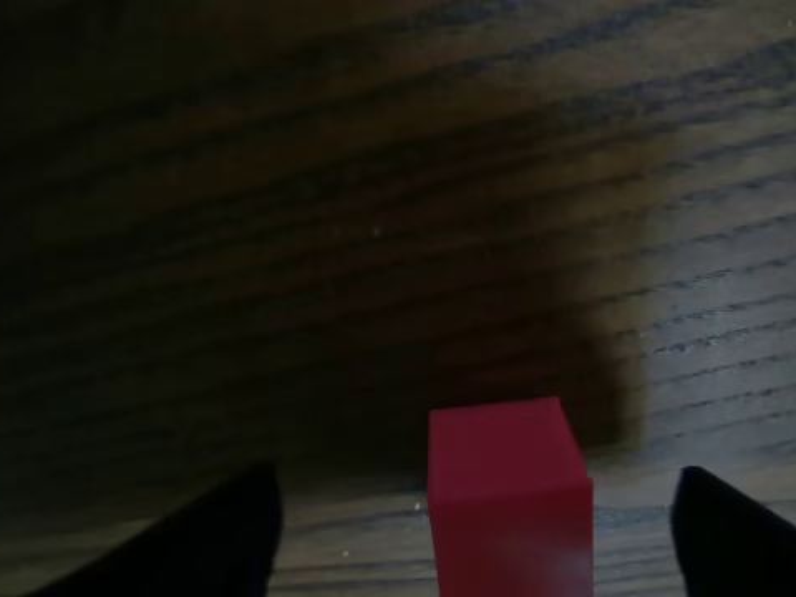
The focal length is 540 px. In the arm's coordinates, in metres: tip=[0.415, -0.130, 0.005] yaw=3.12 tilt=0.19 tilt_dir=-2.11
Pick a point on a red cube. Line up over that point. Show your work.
Red cube: pixel (508, 490)
Where the gripper would land: (471, 498)
Gap right in the picture ≈ 0.004 m
Gap up in the picture ≈ 0.012 m
Picture right, in the arm's axes = (cos(yaw), sin(yaw)) = (cos(3.12), sin(3.12)) = (-1.000, 0.022)
Picture up, in the arm's axes = (-sin(yaw), cos(yaw)) = (-0.022, -1.000)
Move = gap right × picture right + gap up × picture up = 0.004 × (-1.000, 0.022) + 0.012 × (-0.022, -1.000) = (-0.004, -0.012) m
New position = tip + move = (0.415, -0.130) + (-0.004, -0.012) = (0.411, -0.142) m
Distance to move = √((-0.004)² + (-0.012)²) = 0.013 m
Lined up already (within 0.02 m)? 0.013 < 0.02, so yes
